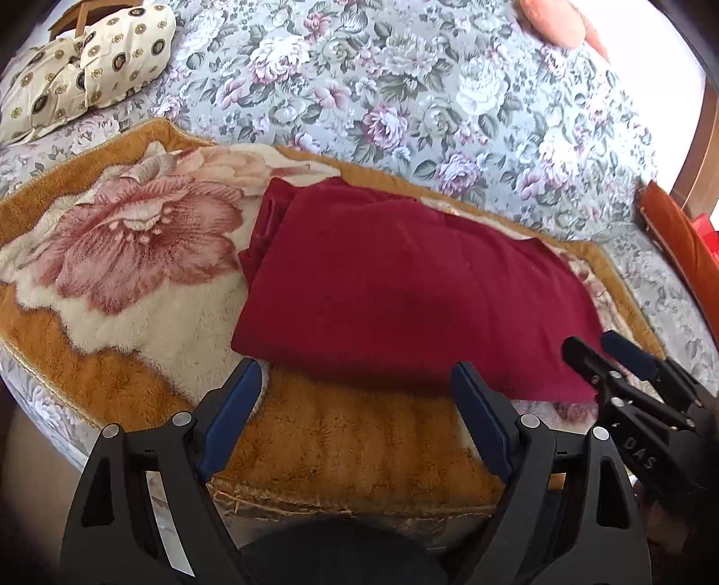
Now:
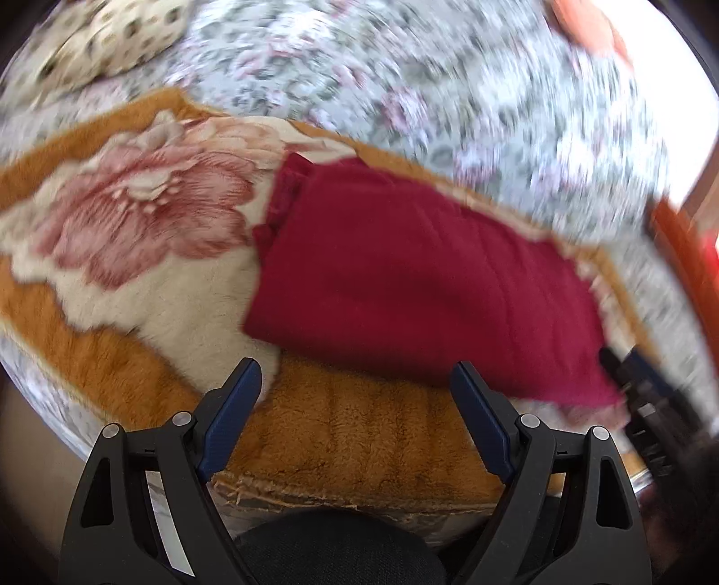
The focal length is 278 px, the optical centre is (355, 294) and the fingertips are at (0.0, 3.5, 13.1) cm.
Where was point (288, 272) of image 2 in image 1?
[273, 291]
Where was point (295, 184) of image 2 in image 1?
[279, 209]
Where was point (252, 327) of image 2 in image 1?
[242, 344]
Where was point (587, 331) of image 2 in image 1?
[579, 328]
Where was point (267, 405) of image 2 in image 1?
[259, 416]
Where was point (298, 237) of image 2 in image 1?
[281, 258]
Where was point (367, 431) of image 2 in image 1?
[356, 439]
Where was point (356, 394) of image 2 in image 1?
[343, 404]
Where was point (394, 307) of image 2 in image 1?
[376, 319]
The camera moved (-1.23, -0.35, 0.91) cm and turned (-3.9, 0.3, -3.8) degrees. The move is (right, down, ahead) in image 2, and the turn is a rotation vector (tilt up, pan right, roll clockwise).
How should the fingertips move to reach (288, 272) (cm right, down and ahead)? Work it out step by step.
In image 1: (273, 291)
Lens distortion: too large to triangulate
Depth by eye ≈ 15.9 cm
Right of the camera = (x - centre x) · depth / focal length = (288 - 355) · 15.9 / 278 = -3.8 cm
Down from the camera = (y - centre y) · depth / focal length = (272 - 294) · 15.9 / 278 = -1.3 cm
Offset = (right, down, depth) - fingertips = (-3.8, -1.3, 15.9) - (0.0, 3.5, 13.1) = (-3.8, -4.8, 2.8) cm
If I closed now, would that point be between the fingertips? no
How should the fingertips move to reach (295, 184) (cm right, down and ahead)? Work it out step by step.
In image 1: (279, 209)
Lens distortion: small
Without the rotation = (279, 209) rotated by (3.9, -0.3, 3.8) degrees = (282, 183)
Shift in x = 282 - 295 = -13 px
Pixels from centre = 282 - 355 = -73 px
Depth = (focal length · move right - pixels from centre · move ahead) / shift = (278 · (-1.23) - (-73) · 0.91) / (-13) = (-341.94 - (-66.43)) / (-13) = -275.51 / (-13) = 21.2 cm
Right of the camera ≈ -5.0 cm
Down from the camera ≈ -9.0 cm
Offset = (right, down, depth) - fingertips = (-5.0, -9.0, 21.2) - (0.0, 3.5, 13.1) = (-5.0, -12.5, 8.1) cm
If I closed now, would that point be between the fingertips? no
